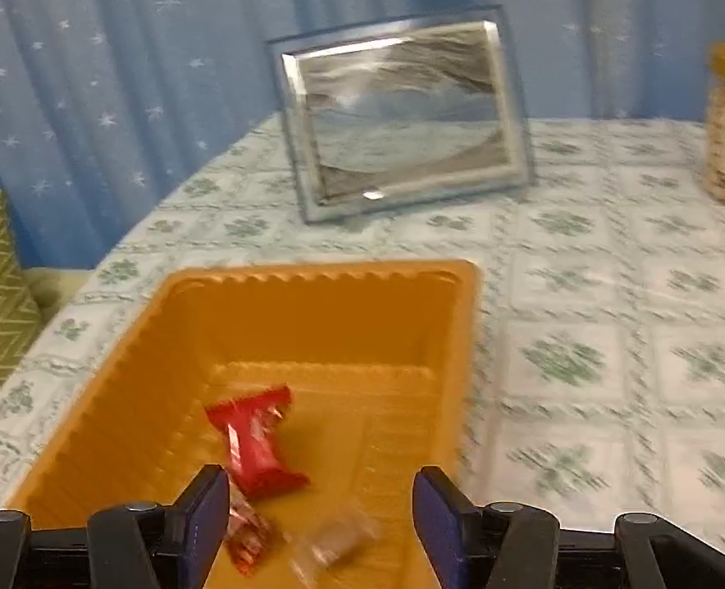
How far is the surface at (301,218) from me, looking through this camera in inches? Answer: 21.4 in.
Estimate the distance between the camera and the surface at (332,47). Answer in inches. Answer: 20.0 in.
Where along the depth axis is the surface at (292,230), counting from the camera in inches? Answer: 22.2 in.
i need the depth for the surface at (174,150)
Answer in inches. Answer: 36.9 in.
Quick sanity check: the surface at (512,116) more than 30 in out from the camera? (yes/no) Answer: No.
Depth-wise, which is further back, the surface at (139,483) or the surface at (361,536)? Answer: The surface at (139,483).
What's the spatial distance between the surface at (174,150) and the surface at (332,47) in inches? Answer: 20.1 in.
